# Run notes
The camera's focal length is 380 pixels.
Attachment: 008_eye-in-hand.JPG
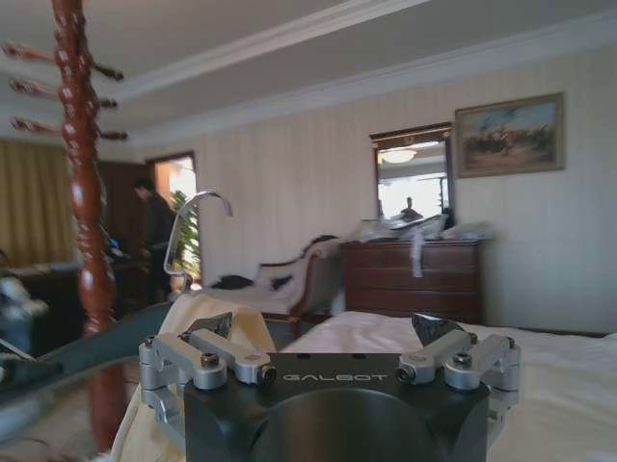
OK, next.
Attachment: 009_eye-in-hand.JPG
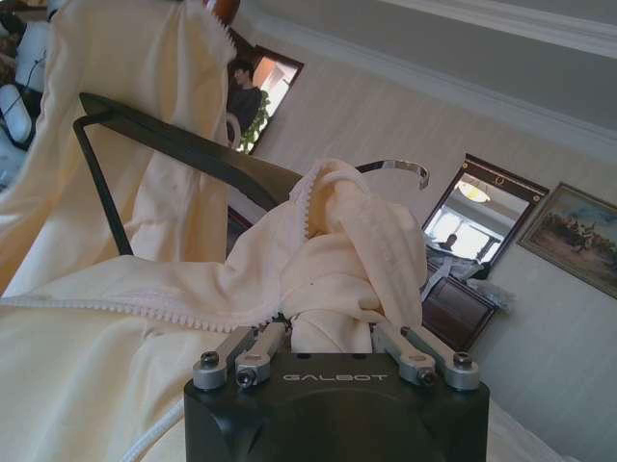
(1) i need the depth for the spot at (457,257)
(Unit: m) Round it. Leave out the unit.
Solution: 3.0
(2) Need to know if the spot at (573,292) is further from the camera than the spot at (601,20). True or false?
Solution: true
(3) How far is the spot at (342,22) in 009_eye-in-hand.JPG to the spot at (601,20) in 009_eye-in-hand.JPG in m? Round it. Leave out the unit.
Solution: 2.4
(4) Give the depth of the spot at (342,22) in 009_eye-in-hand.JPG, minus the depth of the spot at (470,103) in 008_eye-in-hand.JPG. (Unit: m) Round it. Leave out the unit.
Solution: 0.6
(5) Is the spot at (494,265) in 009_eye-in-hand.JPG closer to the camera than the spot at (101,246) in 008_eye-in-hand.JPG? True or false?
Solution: false
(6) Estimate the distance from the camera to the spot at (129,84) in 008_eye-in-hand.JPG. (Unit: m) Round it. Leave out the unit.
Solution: 3.8
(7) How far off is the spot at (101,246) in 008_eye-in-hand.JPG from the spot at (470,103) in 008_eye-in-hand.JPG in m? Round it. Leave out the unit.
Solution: 3.3
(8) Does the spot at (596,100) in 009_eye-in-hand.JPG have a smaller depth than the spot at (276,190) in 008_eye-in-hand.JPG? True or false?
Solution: true
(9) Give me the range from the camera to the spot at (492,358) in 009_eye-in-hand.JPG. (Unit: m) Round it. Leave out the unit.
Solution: 3.1
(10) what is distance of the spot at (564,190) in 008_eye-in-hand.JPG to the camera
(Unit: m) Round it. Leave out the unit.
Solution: 3.0
